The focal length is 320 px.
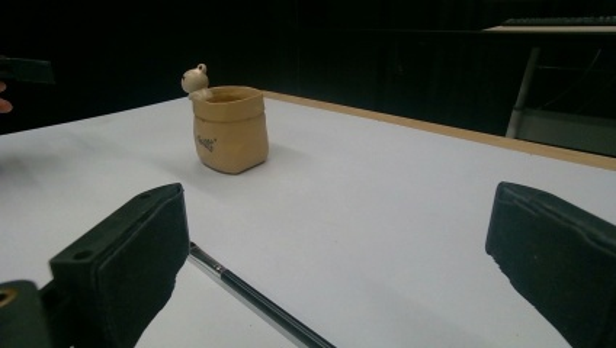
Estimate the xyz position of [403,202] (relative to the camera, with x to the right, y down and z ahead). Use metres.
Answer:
(0.085, 0.026, 0.282)

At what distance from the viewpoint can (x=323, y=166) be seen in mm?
350

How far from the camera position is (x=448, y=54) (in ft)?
5.289

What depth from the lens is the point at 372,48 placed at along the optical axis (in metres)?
1.540

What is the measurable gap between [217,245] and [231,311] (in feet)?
0.205

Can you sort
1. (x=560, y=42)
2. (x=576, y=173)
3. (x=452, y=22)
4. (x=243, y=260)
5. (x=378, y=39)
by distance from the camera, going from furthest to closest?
(x=452, y=22) > (x=378, y=39) > (x=560, y=42) > (x=576, y=173) > (x=243, y=260)

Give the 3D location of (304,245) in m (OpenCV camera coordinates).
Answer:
(-0.002, 0.053, 0.232)

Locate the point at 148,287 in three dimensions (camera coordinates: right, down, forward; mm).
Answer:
(-35, 26, 70)

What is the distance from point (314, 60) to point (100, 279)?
5.407 feet

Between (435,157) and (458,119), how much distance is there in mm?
1588

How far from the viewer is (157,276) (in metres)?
0.074

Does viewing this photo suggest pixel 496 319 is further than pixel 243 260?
No

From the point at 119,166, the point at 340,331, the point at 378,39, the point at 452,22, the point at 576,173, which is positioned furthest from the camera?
the point at 452,22

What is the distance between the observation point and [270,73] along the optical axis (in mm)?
1438

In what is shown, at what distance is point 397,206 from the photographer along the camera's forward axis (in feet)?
0.905

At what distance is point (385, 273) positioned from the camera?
0.206 metres

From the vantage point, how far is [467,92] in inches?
65.55

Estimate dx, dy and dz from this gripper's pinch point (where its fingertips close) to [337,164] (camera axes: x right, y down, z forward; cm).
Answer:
(2.5, -1.7, 24.2)

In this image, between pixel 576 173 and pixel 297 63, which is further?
pixel 297 63

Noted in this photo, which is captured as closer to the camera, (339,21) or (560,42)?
(560,42)

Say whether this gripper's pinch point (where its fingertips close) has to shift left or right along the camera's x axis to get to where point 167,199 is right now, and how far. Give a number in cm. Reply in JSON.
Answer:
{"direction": "left", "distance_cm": 4.4}

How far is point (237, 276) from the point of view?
0.205m

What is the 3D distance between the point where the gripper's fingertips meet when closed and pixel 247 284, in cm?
11.6

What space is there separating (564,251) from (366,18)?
1.581 meters

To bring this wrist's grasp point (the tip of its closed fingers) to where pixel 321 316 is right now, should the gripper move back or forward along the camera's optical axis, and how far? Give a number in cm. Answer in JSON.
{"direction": "forward", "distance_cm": 6.5}

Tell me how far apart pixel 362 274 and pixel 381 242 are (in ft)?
0.120

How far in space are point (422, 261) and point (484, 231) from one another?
0.066m
